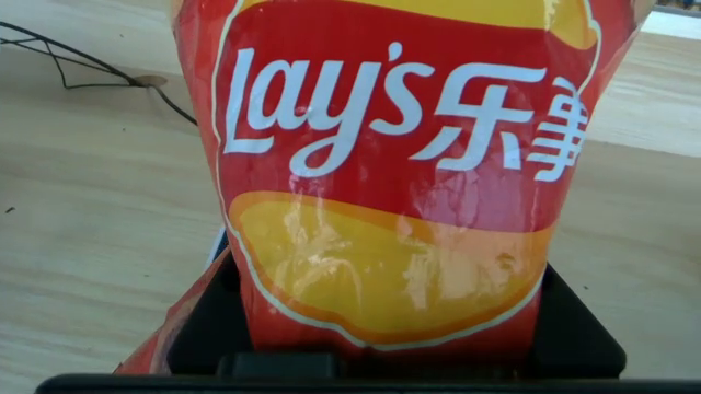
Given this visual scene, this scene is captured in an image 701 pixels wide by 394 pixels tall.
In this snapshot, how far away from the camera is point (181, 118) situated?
343mm

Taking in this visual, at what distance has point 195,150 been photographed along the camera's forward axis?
302 mm

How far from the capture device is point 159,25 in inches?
15.86

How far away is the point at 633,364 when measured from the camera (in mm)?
193
